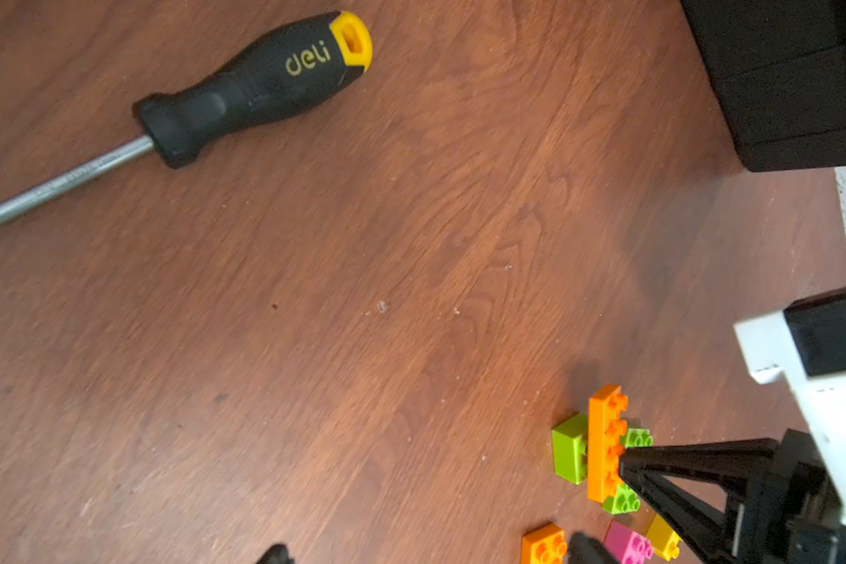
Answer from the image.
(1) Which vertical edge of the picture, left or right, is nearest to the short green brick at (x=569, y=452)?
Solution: right
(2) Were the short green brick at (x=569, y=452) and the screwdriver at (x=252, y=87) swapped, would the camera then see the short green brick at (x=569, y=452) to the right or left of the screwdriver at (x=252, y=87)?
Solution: left
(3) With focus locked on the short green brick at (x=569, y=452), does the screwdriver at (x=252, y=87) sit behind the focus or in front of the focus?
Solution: in front of the focus
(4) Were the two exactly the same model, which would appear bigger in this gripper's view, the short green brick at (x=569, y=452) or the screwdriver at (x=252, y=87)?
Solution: the screwdriver
